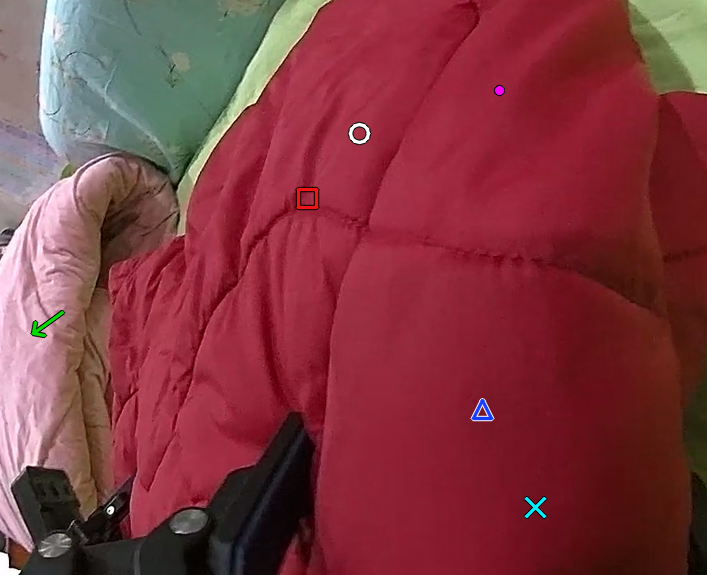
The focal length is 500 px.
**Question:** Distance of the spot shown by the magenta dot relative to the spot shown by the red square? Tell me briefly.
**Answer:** Roughly 55 mm in a straight line.

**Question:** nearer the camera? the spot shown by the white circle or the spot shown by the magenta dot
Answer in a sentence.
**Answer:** The closer one is the spot shown by the magenta dot.

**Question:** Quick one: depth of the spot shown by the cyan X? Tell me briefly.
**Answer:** Close to 57 mm.

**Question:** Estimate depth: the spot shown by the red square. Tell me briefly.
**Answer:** Maybe 122 mm.

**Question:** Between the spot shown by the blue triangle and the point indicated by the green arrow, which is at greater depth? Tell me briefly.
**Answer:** Looks like the point indicated by the green arrow.

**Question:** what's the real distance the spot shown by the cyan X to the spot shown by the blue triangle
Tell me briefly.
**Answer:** 15 mm or so.

